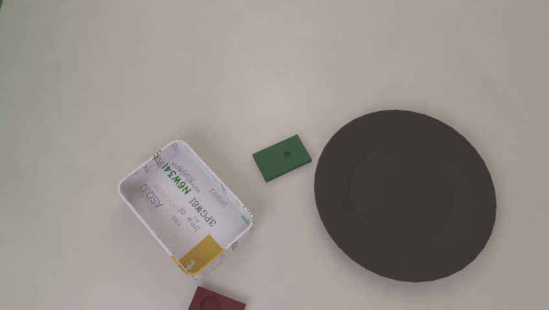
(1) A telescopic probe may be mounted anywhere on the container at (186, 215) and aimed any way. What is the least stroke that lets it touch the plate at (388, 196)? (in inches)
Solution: 3.7 in
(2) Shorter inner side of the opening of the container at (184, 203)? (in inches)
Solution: 4.4 in
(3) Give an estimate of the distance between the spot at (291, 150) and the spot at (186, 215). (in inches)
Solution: 7.3 in
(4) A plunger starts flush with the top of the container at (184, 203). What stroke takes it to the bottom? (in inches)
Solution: 1.7 in
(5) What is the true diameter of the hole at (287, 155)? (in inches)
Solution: 0.4 in
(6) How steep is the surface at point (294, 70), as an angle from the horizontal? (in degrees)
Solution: 0°
